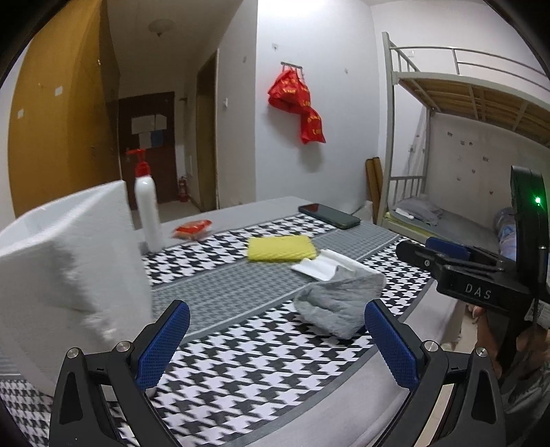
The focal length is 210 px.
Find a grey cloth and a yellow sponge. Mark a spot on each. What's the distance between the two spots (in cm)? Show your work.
Grey cloth: pixel (339, 304), depth ~ 21.4 cm
Yellow sponge: pixel (279, 248), depth ~ 35.6 cm
Offset in the image plane ~ 8.2 cm
Depth offset = 35.6 - 21.4 = 14.2 cm
Straight-line distance = sqrt(offset in the image plane**2 + depth offset**2) = sqrt(8.2**2 + 14.2**2) = 16.4 cm
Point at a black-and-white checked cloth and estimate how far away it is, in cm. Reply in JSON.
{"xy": [261, 361], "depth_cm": 18.0}
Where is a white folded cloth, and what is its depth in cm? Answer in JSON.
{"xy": [321, 265], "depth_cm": 31.5}
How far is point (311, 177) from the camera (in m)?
1.70
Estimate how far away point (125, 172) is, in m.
2.79
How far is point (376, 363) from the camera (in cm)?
16.7
